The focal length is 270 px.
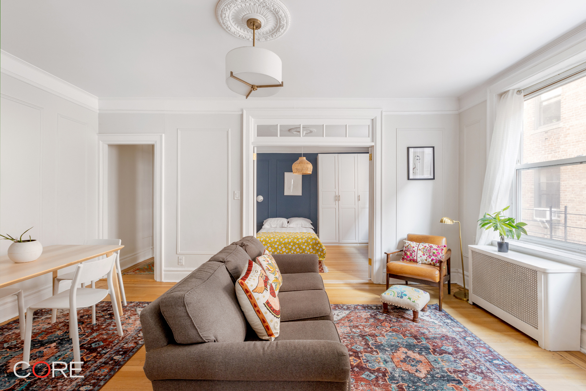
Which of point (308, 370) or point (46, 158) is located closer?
point (308, 370)

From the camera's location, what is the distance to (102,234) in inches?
151

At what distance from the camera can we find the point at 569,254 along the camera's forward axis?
230 cm

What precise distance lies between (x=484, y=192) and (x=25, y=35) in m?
4.77

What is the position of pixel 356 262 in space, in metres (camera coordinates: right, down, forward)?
(1.17, 1.23, 4.91)

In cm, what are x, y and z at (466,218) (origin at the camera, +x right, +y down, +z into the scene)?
(233, 32, 362)

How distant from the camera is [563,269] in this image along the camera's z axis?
2158 millimetres

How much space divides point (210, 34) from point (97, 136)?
8.67 feet

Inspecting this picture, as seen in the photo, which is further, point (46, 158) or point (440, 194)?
point (440, 194)

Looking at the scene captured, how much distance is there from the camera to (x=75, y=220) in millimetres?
3430

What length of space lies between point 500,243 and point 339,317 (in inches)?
70.7

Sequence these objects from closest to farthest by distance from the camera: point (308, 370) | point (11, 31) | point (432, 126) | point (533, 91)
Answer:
1. point (308, 370)
2. point (11, 31)
3. point (533, 91)
4. point (432, 126)

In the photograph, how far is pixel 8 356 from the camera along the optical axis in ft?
6.73

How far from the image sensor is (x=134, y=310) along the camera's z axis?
9.48 ft

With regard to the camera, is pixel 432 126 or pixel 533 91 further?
pixel 432 126

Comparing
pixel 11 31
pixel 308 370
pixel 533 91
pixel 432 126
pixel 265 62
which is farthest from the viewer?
pixel 432 126

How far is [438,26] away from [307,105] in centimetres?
191

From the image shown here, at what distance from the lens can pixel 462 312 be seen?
2.90 m

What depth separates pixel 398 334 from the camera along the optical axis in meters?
2.40

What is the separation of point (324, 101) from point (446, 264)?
2.66 metres

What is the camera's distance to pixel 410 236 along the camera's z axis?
3.67 meters

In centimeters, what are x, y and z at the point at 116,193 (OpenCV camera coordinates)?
(-280, -3, 426)

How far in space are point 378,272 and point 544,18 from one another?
3078 millimetres
